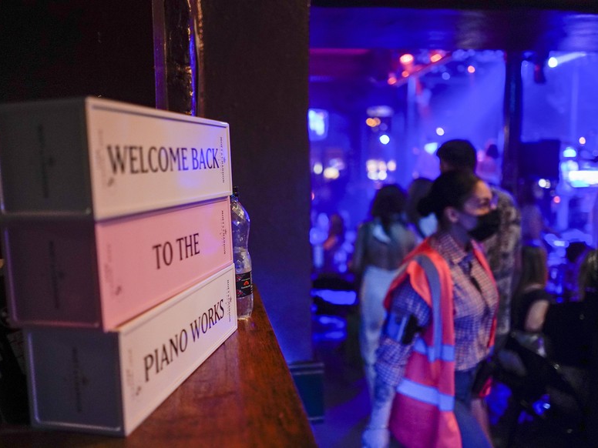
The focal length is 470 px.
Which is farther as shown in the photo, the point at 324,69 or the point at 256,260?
the point at 324,69

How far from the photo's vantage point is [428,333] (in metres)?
2.33

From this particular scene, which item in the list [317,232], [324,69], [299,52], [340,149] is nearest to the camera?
[299,52]

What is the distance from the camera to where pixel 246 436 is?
2.73 feet

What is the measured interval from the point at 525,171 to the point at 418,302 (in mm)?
4995

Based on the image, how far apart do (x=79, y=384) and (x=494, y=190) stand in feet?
11.6

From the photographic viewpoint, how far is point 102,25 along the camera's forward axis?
4.33 ft

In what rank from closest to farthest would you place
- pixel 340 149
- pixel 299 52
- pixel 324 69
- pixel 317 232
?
pixel 299 52
pixel 324 69
pixel 317 232
pixel 340 149

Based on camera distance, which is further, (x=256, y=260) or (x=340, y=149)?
(x=340, y=149)

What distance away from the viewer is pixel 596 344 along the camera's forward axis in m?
3.18

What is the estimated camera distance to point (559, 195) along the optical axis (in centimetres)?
795

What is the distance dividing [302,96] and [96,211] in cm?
178

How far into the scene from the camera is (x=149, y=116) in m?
0.90

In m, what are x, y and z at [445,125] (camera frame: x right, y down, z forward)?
(3.84, -2.57, 12.35)

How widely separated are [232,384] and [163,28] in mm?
1122

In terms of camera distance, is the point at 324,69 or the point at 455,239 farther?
the point at 324,69

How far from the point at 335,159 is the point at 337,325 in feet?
25.0

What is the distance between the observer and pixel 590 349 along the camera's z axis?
3251 mm

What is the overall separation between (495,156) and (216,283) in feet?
23.4

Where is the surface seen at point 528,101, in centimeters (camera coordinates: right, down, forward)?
(458, -244, 943)

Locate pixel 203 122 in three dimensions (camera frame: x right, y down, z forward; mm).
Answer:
(-234, -251, 1153)

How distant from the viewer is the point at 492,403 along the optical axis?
13.7 feet

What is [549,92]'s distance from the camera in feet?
30.2
